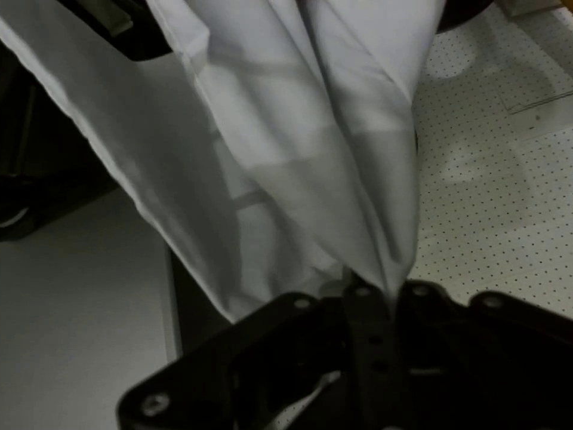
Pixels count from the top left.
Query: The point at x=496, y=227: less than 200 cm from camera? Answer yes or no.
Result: yes
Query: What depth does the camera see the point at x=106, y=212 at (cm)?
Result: It's roughly 85.7 cm from the lens.
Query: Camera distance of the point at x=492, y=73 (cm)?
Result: I'd say 129.2 cm.
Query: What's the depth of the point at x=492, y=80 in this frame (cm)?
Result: Around 128.6 cm.
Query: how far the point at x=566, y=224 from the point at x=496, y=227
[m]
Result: Best guess: 0.168 m.
